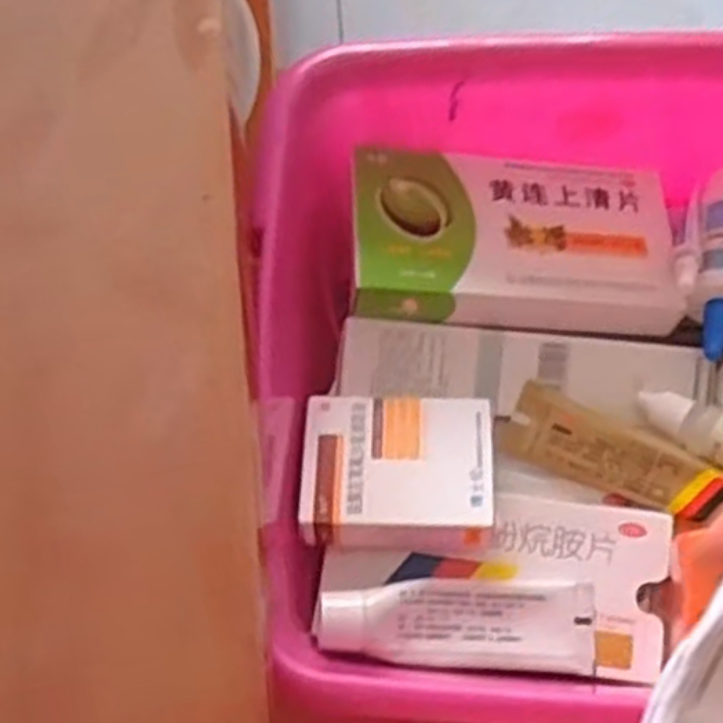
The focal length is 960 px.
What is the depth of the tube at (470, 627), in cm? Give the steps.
Edges: (314, 617), (594, 633)
True size ≈ 11.3 cm
Size in the image = √((594 - 314)² + (633 - 617)²) = 280 px
Depth = focal length × true size / size in the image = 960 × 11.3 / 280 = 38.7 cm
